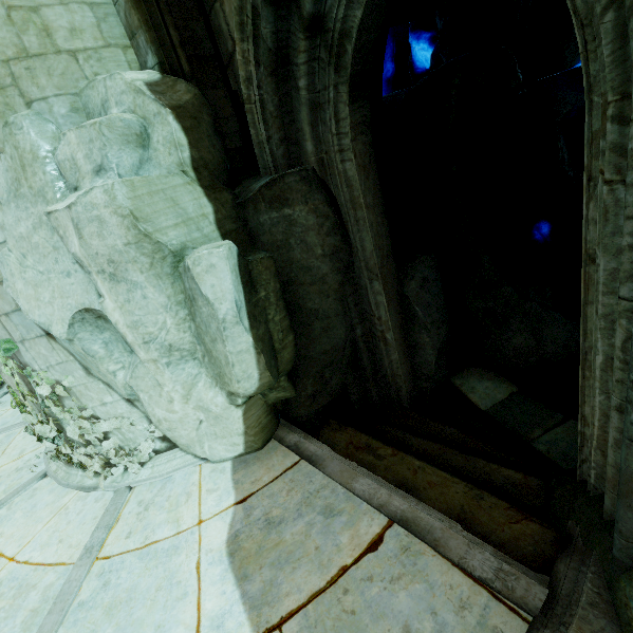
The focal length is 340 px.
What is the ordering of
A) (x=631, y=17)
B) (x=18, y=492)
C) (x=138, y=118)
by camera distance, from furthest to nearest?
(x=18, y=492)
(x=138, y=118)
(x=631, y=17)

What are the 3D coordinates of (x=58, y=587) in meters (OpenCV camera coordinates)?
(-2.92, 3.05, 3.80)

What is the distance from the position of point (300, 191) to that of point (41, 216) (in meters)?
2.81

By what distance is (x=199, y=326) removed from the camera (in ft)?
12.2

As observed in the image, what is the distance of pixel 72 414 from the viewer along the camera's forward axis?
15.0 ft

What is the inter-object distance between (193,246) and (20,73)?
2377 mm

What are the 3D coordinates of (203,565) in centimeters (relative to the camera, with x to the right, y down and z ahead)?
(-119, 261, 356)

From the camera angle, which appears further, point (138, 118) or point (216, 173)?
point (216, 173)

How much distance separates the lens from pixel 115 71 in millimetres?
3673

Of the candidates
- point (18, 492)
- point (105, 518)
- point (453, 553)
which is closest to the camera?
point (453, 553)

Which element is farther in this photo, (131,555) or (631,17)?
(131,555)

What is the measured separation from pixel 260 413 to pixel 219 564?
5.73ft

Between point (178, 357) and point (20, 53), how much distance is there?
342 cm

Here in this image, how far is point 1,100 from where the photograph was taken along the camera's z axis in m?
3.31

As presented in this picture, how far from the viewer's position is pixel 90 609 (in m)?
3.48

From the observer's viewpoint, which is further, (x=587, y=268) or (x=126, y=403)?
(x=126, y=403)

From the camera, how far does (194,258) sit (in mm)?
3290

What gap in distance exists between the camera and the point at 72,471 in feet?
17.7

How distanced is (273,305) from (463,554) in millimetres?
3026

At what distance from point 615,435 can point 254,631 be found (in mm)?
3217

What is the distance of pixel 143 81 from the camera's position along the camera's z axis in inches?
138

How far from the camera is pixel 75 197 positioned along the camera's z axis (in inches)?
131

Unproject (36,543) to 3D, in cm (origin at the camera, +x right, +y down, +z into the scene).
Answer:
(-372, 301, 445)
